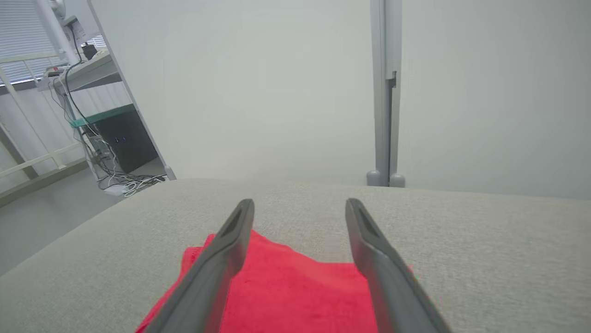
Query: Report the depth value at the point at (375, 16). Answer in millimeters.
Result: Approximately 487 mm
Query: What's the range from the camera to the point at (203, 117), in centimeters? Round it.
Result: Approximately 85 cm
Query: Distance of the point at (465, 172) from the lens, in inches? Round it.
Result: Approximately 22 in
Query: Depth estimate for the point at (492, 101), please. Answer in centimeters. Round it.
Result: Approximately 46 cm
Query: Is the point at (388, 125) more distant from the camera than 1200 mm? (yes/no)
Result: No
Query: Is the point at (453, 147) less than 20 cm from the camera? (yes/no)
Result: No
